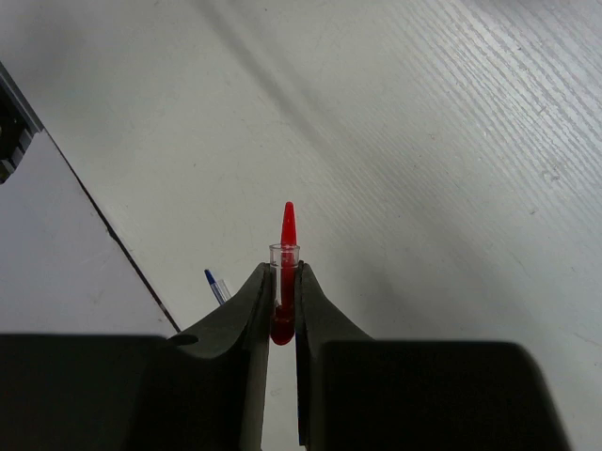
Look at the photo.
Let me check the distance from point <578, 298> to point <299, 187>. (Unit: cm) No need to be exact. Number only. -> 20
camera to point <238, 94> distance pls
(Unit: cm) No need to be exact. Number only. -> 30
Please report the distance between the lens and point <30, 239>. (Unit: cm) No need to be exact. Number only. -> 47
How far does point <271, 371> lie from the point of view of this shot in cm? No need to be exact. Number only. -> 33
